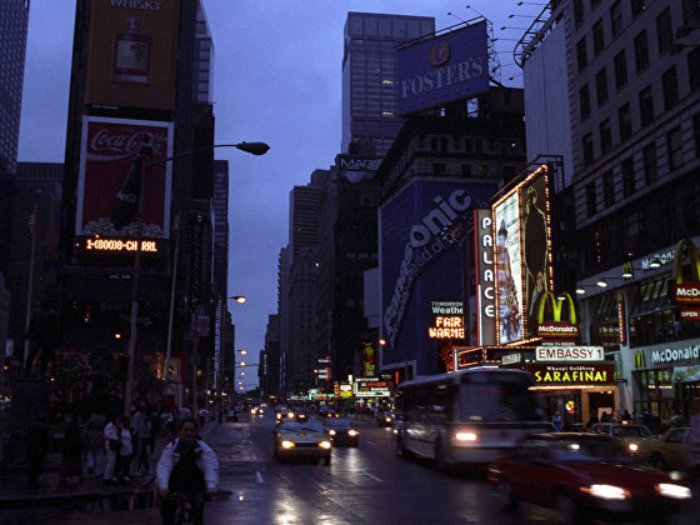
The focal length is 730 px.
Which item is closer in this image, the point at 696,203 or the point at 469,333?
the point at 696,203

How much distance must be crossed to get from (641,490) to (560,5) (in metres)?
53.0

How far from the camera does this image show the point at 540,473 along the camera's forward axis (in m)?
12.5

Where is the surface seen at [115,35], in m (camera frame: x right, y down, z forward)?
(-22.78, -22.05, 70.55)

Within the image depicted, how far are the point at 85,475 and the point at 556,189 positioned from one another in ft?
136

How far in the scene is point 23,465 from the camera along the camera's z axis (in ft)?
74.3

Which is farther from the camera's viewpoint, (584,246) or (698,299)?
(584,246)

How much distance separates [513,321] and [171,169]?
39.9 m

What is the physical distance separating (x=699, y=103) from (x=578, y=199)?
12.9 m

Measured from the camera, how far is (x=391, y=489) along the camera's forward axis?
18019 mm

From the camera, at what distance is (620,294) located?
131ft

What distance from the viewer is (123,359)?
1964cm

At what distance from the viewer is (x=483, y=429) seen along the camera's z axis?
21779mm

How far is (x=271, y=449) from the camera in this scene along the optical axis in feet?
113

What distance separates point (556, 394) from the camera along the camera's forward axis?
144ft

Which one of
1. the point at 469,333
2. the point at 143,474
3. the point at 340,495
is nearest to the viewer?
the point at 340,495

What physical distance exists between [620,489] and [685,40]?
29595 mm

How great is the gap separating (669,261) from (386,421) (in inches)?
1627

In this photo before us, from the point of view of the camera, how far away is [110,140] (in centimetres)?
7023

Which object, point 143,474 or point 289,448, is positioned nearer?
point 143,474

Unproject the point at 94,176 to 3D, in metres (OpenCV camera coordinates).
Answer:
(-24.63, -8.25, 69.92)

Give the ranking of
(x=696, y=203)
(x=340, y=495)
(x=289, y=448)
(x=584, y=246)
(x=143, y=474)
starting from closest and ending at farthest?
(x=340, y=495), (x=143, y=474), (x=289, y=448), (x=696, y=203), (x=584, y=246)

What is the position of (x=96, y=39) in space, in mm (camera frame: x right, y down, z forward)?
(-24561, -21648, 70416)
